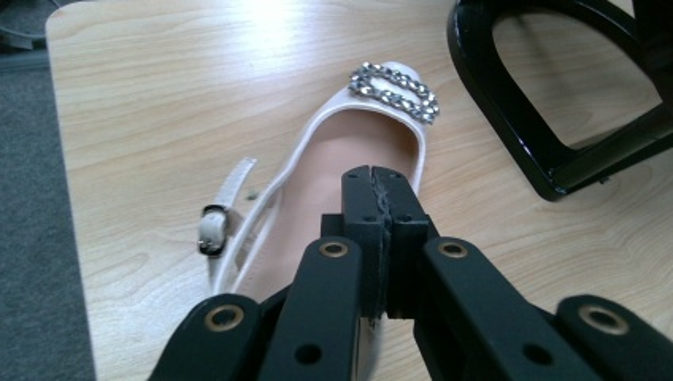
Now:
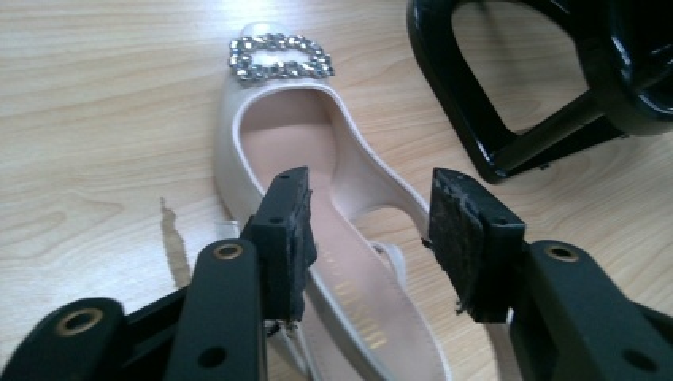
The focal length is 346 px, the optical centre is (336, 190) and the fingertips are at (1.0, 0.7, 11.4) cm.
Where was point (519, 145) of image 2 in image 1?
[581, 161]
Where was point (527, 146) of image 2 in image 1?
[590, 162]
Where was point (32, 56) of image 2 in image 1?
[110, 106]
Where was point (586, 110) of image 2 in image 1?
[659, 124]
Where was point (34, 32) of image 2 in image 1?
[110, 84]
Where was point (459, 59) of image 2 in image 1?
[506, 77]
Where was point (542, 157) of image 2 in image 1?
[602, 171]
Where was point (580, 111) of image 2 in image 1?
[652, 126]
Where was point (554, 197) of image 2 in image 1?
[618, 212]
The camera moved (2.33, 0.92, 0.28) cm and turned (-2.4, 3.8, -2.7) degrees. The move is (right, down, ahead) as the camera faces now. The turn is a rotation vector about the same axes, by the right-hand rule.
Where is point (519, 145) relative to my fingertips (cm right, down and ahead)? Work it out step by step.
Same point in image 1: (581, 161)
Lens distortion: small
Without the rotation = (581, 161) rotated by (2.4, -3.8, 2.7) degrees = (550, 159)
Disparity in x = 550 - 519 = 31 px
Pixels from centre = 550 - 336 = 214 px
Depth = (focal length * move right - pixels from centre * move ahead) / disparity = (346 * 2.33 - 214 * 0.28) / 31 = (806.18 - 59.92) / 31 = 746.26 / 31 = 24.1 cm
Right of the camera ≈ 12.9 cm
Down from the camera ≈ -3.2 cm
Offset = (right, down, depth) - fingertips = (12.9, -3.2, 24.1) - (1.0, 0.7, 11.4) = (11.9, -3.9, 12.7) cm
If I closed now, would that point be between the fingertips? no
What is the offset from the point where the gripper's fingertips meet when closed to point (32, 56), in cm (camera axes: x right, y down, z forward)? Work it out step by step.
Same point in image 1: (110, 106)
Lens distortion: small
Without the rotation = (110, 106) rotated by (2.4, -3.8, 2.7) degrees = (78, 74)
Disparity in x = 78 - 32 = 46 px
Pixels from centre = 78 - 336 = -258 px
Depth = (focal length * move right - pixels from centre * move ahead) / disparity = (346 * 2.33 - (-258) * 0.28) / 46 = (806.18 - (-72.24)) / 46 = 878.42 / 46 = 19.1 cm
Right of the camera ≈ -17.0 cm
Down from the camera ≈ -7.5 cm
Offset = (right, down, depth) - fingertips = (-17.0, -7.5, 19.1) - (1.0, 0.7, 11.4) = (-18.0, -8.2, 7.7) cm
If I closed now, would that point be between the fingertips? no
